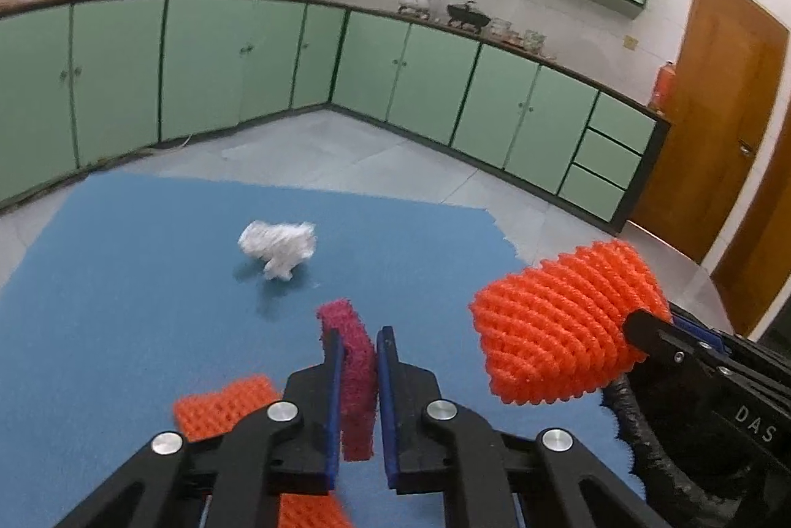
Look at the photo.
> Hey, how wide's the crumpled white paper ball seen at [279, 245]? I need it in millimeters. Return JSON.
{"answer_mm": 65}
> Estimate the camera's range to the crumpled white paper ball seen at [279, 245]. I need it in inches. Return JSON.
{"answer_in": 12.1}
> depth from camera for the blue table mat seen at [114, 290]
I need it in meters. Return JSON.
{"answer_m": 0.273}
